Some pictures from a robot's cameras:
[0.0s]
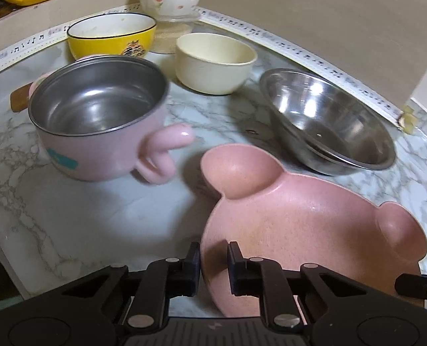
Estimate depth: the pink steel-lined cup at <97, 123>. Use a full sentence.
The camera is separated from the pink steel-lined cup at <97, 123> by 23.5 cm.
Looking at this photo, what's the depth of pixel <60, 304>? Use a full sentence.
The distance between the lens and pixel <60, 304> is 5.8 cm.
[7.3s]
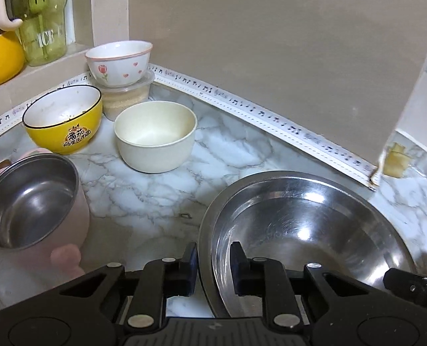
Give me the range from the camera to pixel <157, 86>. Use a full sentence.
In this image, the depth of pixel <157, 86> is roughly 42.9 cm.
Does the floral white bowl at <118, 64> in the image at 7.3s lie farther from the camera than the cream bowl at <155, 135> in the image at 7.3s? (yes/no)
no
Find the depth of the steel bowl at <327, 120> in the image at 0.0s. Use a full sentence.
From where the picture was taken, the steel bowl at <327, 120> in the image at 0.0s is about 32.7 cm away.
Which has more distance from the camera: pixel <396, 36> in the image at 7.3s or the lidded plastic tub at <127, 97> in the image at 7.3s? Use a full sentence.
Of the lidded plastic tub at <127, 97> in the image at 7.3s and pixel <396, 36> in the image at 7.3s, the one with the larger depth is the lidded plastic tub at <127, 97> in the image at 7.3s.
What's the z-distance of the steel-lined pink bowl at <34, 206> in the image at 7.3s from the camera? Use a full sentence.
Seen from the camera, the steel-lined pink bowl at <34, 206> in the image at 7.3s lies at a depth of 23.9 cm.
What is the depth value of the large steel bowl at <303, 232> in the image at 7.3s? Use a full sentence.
Relative to the camera, the large steel bowl at <303, 232> in the image at 7.3s sits at a depth of 21.1 cm.
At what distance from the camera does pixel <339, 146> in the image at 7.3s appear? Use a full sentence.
Pixel <339, 146> in the image at 7.3s lies at roughly 29.6 cm from the camera.
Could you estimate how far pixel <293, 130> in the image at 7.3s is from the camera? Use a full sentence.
The scene depth at pixel <293, 130> in the image at 7.3s is 33.0 cm.
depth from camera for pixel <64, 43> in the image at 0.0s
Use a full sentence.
The camera is separated from pixel <64, 43> in the image at 0.0s by 30.2 cm.
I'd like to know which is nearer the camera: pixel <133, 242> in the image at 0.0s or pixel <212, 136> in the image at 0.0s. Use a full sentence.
Of pixel <133, 242> in the image at 0.0s and pixel <212, 136> in the image at 0.0s, the camera is closer to pixel <133, 242> in the image at 0.0s.
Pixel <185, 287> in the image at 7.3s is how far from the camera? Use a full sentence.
Pixel <185, 287> in the image at 7.3s lies at roughly 9.5 cm from the camera.
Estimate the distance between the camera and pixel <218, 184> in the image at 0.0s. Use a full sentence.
From the lens, pixel <218, 184> in the image at 0.0s is about 20.2 cm away.
